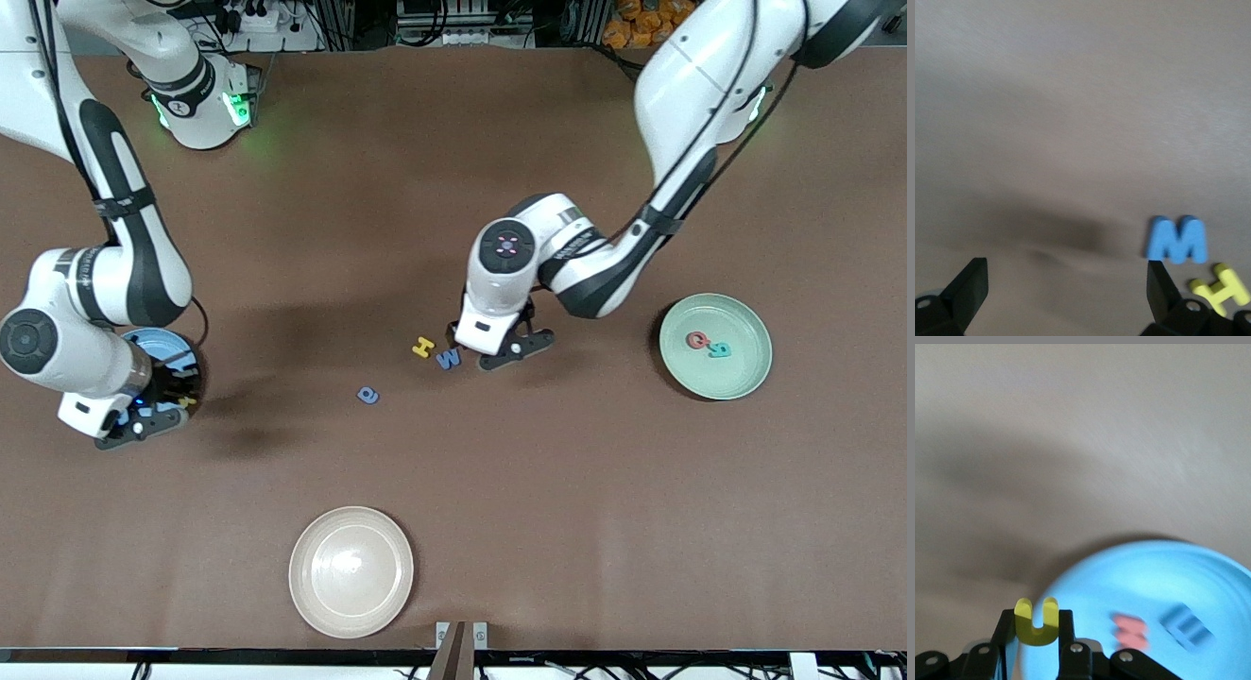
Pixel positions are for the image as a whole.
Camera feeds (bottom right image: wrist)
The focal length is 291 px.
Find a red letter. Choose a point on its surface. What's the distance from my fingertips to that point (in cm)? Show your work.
Where the fingertips would meet: pixel (1037, 624), depth ≈ 16.4 cm
Red letter: pixel (1131, 632), depth ≈ 22.6 cm
Ahead = object depth − fingertip depth = 22.6 − 16.4 = 6.2 cm
Right of the fingertips ≈ 6.9 cm
Down from the fingertips ≈ 3.0 cm
Distance = √(ahead² + right² + down²) = √(6.2² + 6.9² + 3.0²) = 9.7 cm
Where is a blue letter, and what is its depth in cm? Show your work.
Pixel: (1187, 627)
Edges: (1169, 610), (1201, 644)
Apparent span = √((1201 − 1169)² + (644 − 610)²) = 47 px
True span ≈ 3.6 cm
Depth = focal length × true span / apparent span = 291 × 3.6 / 47 = 22.3 cm
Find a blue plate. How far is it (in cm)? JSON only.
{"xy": [1175, 585], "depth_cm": 22.1}
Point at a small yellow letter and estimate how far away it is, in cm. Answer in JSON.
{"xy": [1037, 637], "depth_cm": 14.2}
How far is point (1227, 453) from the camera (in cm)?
20.5
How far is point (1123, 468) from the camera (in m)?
0.21
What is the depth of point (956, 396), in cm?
20.7
